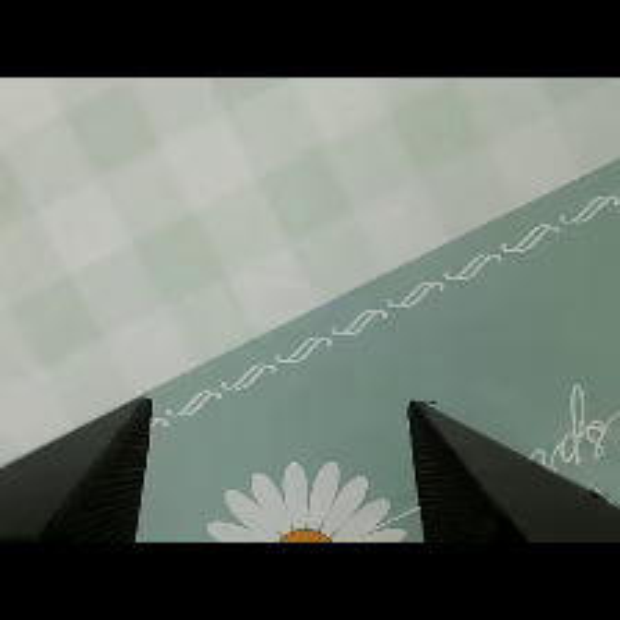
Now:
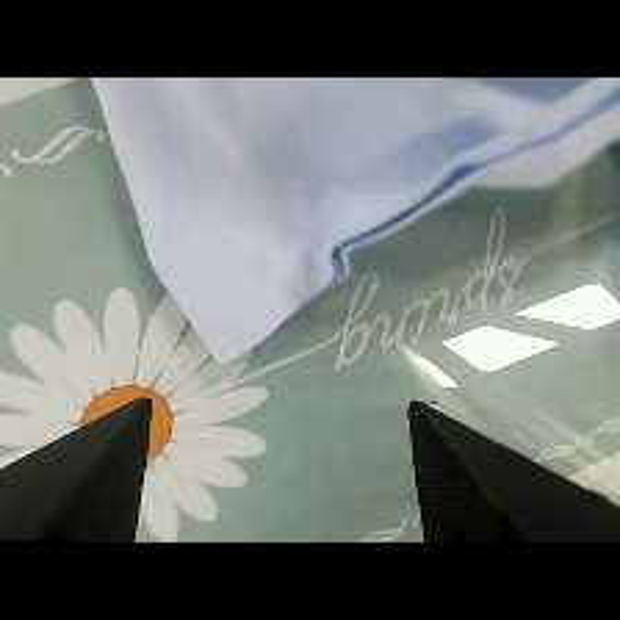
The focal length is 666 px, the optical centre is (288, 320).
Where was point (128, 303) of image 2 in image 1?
[299, 471]
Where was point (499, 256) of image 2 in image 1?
[584, 419]
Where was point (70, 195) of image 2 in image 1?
[258, 404]
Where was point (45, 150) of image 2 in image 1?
[242, 378]
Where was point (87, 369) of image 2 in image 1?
[274, 518]
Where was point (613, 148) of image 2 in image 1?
out of view
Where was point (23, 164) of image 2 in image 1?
[230, 388]
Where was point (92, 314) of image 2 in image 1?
[276, 480]
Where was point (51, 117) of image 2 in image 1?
[245, 358]
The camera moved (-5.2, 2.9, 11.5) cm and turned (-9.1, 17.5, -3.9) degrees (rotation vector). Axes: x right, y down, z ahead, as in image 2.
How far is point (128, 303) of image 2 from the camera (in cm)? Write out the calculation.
In image 1: (299, 471)
Lens distortion: small
With the camera's turn undone = (299, 471) rotated by (9.1, -17.5, 3.9) degrees = (85, 360)
Parallax in y = 360 - 303 = 57 px
Pixels from centre = 360 - 320 = 40 px
Depth = (focal length * move down - pixels from centre * move ahead) / parallax = (666 * 2.9 - 40 * 11.5) / 57 = (1931.4 - 460) / 57 = 1471.4 / 57 = 25.8 cm
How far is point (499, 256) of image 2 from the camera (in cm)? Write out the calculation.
In image 1: (584, 419)
Lens distortion: small
With the camera's turn undone = (584, 419) rotated by (9.1, -17.5, 3.9) degrees = (358, 320)
Parallax in x = 358 - 499 = -141 px
Pixels from centre = 358 - 288 = 70 px
Depth = (focal length * move right - pixels from centre * move ahead) / parallax = (666 * (-5.2) - 70 * 11.5) / (-141) = (-3463.2 - 805) / (-141) = -4268.2 / (-141) = 30.3 cm
